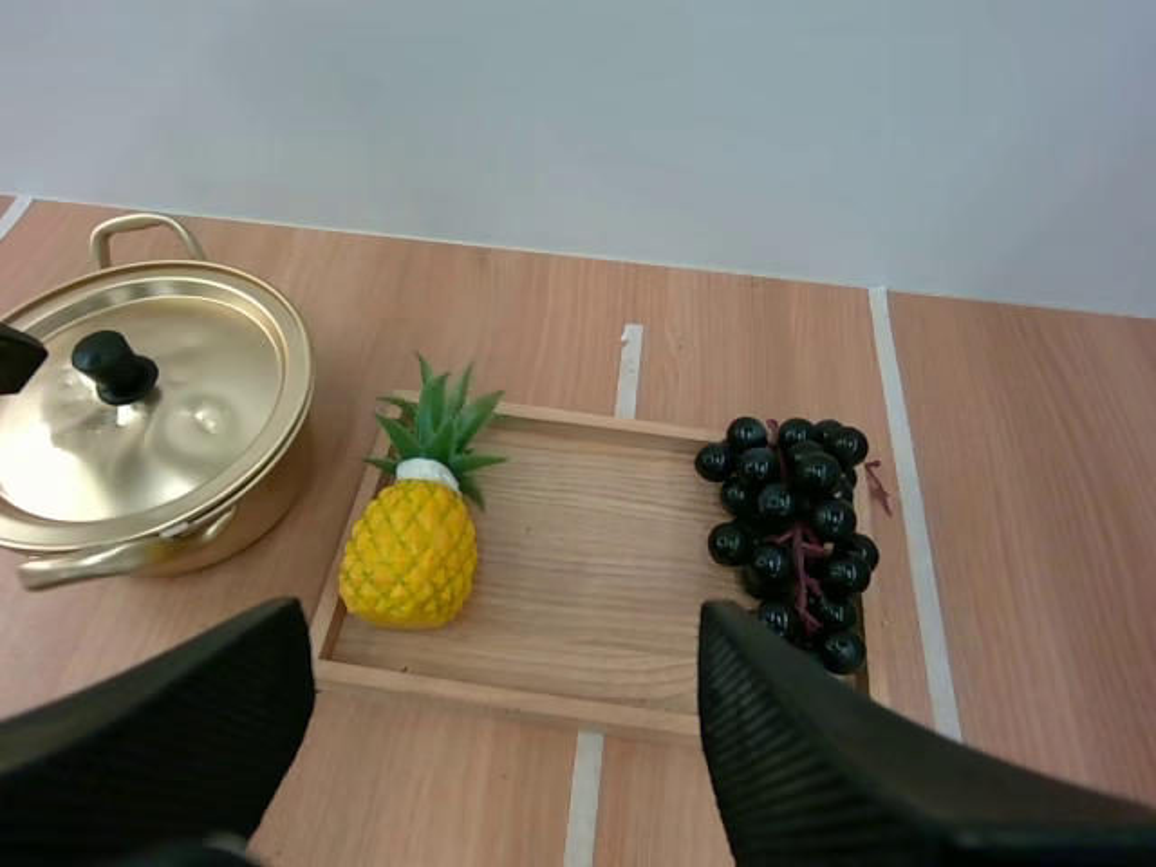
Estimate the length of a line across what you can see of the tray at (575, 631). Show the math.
Actual size ≈ 15.9 cm
Edges: (516, 717), (562, 413)
Size in the image = √((562 - 516)² + (717 - 413)²) = 307 px
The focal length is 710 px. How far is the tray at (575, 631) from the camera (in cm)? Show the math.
Depth = focal length × actual size / size in the image = 710 × 15.9 / 307 = 36.8 cm
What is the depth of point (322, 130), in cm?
43.4
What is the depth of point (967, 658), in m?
0.343
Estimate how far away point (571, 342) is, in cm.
44.8
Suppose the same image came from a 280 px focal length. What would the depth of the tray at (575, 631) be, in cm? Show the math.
Depth = focal length × actual size / size in the image = 280 × 15.9 / 307 = 14.5 cm
